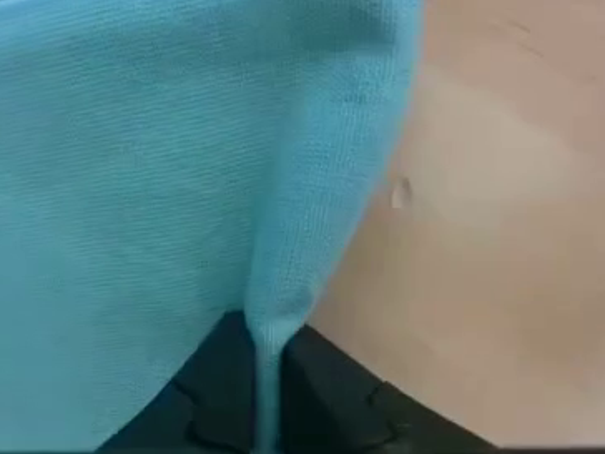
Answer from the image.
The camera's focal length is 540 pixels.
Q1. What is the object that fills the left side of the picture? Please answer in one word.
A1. Cloth

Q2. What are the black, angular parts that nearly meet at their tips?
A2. They are the fingers of the gripper.

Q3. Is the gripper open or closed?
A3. The gripper is closed on the item it is holding.

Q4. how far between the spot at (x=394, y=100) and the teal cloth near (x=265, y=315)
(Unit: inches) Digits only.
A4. 1.7

